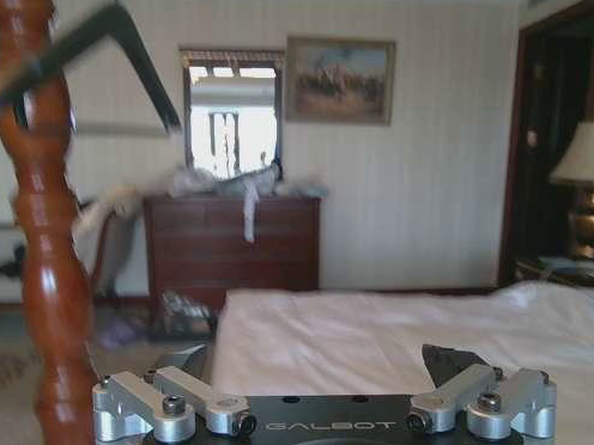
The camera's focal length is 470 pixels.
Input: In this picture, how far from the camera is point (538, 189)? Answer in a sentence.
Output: The estimated depth of point (538, 189) from the camera is 145.3 inches.
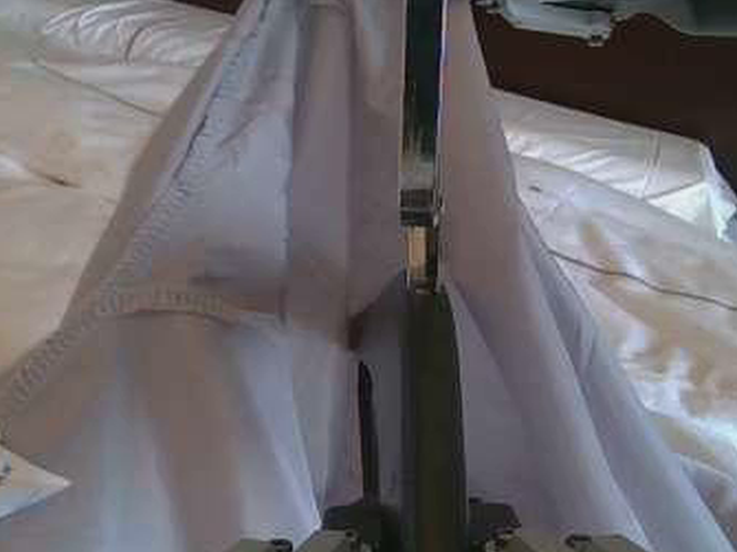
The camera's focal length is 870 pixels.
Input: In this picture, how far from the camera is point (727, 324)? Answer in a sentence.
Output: The estimated depth of point (727, 324) from the camera is 31.4 inches.
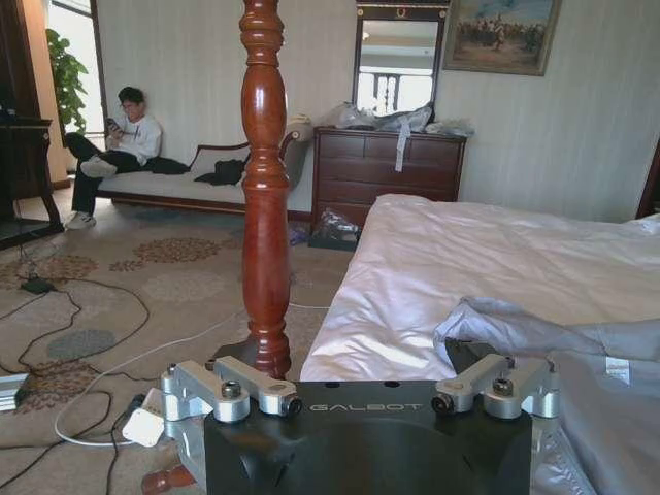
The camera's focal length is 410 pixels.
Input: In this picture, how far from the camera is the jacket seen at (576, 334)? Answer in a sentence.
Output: The estimated depth of the jacket seen at (576, 334) from the camera is 22.7 inches.
